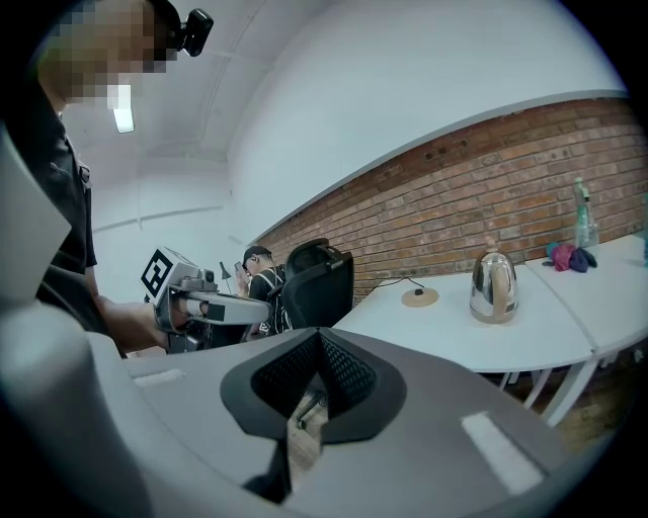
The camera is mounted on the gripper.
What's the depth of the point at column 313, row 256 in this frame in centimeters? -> 69.6
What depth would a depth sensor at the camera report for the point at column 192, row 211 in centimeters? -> 189.9
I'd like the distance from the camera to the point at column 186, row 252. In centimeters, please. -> 176.8
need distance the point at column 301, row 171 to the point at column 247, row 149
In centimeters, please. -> 123.9
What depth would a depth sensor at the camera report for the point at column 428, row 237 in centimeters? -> 73.5
